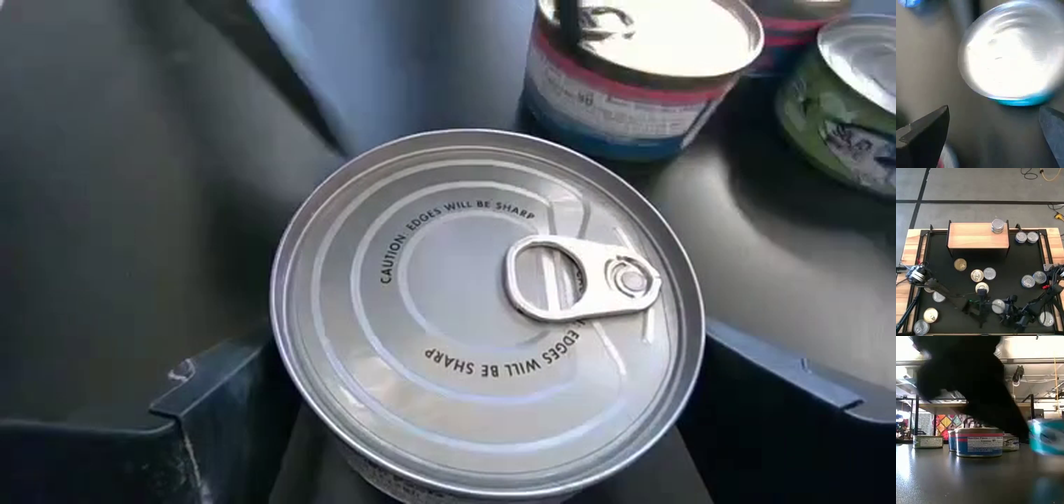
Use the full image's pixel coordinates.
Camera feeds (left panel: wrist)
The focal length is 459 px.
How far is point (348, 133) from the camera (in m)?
0.193
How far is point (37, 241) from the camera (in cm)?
15.4
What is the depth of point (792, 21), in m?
0.197
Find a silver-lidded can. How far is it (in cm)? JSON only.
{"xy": [487, 315], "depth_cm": 8.7}
